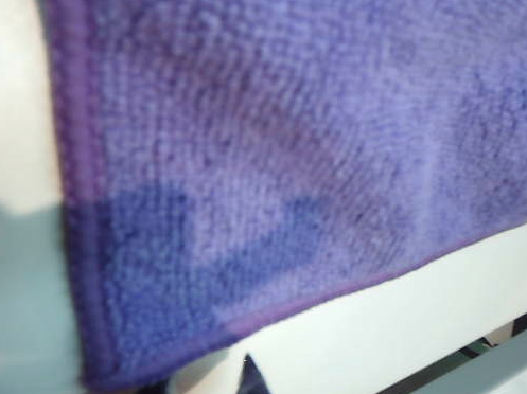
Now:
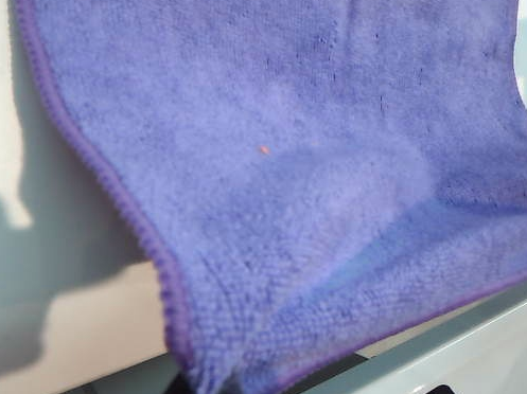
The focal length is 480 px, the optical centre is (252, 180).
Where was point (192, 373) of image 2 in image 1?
on the gripper
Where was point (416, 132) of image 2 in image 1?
out of view
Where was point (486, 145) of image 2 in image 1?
out of view
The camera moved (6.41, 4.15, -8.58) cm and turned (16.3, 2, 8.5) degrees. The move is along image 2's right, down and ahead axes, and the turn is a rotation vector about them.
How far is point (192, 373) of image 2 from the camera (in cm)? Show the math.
Same point in image 1: it moves with the camera, so can't triangulate
Depth by eye ≈ 9.0 cm
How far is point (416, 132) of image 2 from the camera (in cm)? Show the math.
Same point in image 1: out of view, so can't triangulate
Depth by eye ≈ 25.4 cm
